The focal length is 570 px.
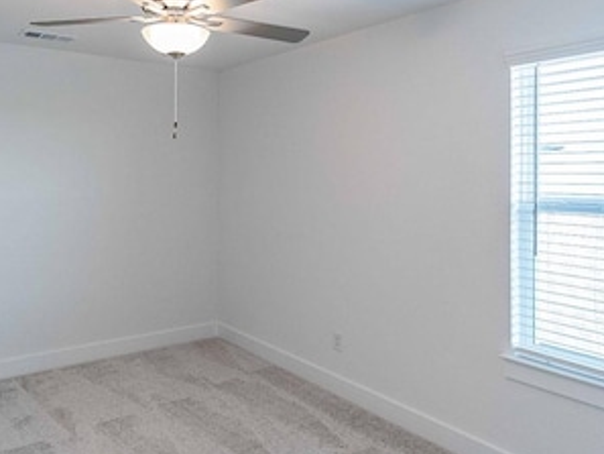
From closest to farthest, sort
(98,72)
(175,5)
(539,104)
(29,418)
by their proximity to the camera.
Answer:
(175,5), (539,104), (29,418), (98,72)

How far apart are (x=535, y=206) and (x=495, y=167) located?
276 mm

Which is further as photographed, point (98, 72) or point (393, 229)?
point (98, 72)

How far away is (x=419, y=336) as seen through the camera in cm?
354

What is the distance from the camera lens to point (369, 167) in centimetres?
377

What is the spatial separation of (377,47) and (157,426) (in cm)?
271

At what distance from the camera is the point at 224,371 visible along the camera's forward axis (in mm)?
4447

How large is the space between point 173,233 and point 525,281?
301 centimetres

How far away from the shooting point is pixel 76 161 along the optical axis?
4361 mm

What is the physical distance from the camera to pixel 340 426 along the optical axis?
3.63 metres

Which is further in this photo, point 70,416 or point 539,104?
point 70,416

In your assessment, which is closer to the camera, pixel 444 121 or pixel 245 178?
pixel 444 121

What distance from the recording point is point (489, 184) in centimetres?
307

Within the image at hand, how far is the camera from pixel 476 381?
3.24 metres

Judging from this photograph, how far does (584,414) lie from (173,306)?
330 cm

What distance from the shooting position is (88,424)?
137 inches

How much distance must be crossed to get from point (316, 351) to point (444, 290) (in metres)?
1.31

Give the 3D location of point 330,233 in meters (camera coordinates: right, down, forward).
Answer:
(0.19, 0.03, 4.13)

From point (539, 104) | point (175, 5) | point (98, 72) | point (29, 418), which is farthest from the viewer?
point (98, 72)

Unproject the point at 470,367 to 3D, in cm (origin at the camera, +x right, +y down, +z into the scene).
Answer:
(89, 74, 326)

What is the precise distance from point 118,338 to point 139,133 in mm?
1715

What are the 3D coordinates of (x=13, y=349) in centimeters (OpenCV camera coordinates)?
(-216, 90, 419)

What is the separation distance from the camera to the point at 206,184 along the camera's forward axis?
203 inches
